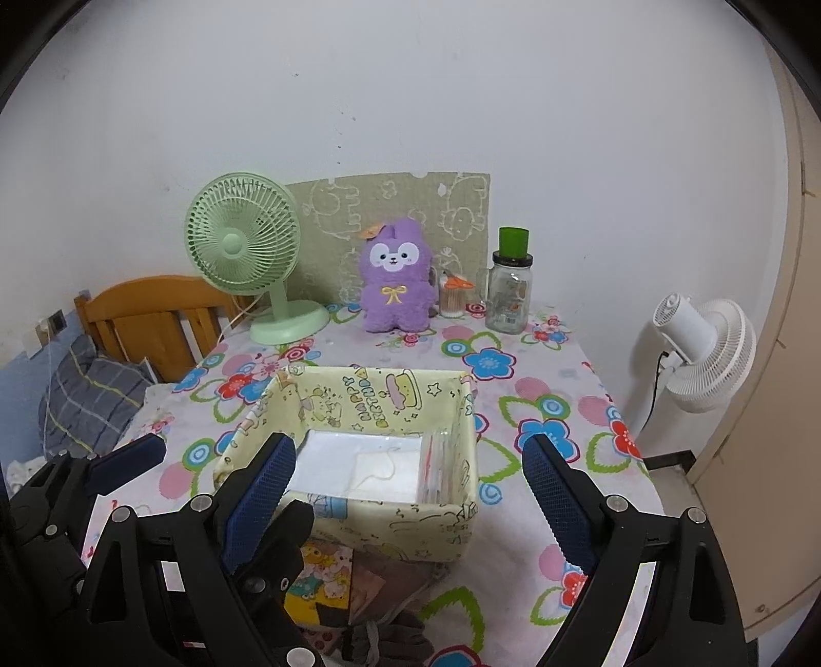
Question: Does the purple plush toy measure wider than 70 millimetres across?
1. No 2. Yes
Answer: 2

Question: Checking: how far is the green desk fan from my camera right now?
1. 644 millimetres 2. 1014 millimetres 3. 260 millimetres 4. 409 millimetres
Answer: 4

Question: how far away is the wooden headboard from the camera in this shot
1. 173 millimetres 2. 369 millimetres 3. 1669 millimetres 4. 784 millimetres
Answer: 4

